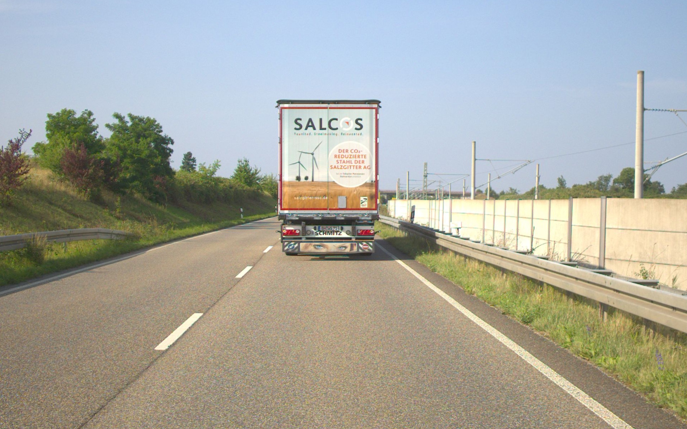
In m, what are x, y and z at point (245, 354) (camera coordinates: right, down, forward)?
(-0.98, 1.39, 12.24)

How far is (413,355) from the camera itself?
12.1 metres

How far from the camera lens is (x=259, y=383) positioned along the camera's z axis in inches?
406

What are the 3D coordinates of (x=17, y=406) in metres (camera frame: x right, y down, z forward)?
(-2.42, 1.42, 9.14)

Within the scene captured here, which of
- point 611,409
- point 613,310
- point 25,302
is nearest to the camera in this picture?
point 611,409

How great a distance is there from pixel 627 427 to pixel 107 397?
12.9 ft

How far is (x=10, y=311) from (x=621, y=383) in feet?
32.0

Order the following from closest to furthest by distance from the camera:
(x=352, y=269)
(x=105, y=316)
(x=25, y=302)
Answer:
(x=105, y=316)
(x=25, y=302)
(x=352, y=269)

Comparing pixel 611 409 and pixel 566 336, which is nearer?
pixel 611 409

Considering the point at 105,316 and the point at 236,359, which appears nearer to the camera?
the point at 236,359

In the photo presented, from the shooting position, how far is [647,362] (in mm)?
10503

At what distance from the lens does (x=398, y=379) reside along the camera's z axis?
10.5 meters

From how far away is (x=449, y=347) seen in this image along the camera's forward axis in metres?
12.9

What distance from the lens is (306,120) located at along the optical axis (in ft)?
99.0

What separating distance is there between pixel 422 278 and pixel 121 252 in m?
11.3

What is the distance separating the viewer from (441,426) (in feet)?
27.5

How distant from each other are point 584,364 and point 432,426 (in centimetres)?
354

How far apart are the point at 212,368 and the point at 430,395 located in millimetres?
2505

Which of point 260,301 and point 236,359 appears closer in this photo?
point 236,359

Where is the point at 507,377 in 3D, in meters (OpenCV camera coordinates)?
(1.42, 1.40, 10.63)

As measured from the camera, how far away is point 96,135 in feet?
212

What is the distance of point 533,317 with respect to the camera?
15142 millimetres

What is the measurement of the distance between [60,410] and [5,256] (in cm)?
1512
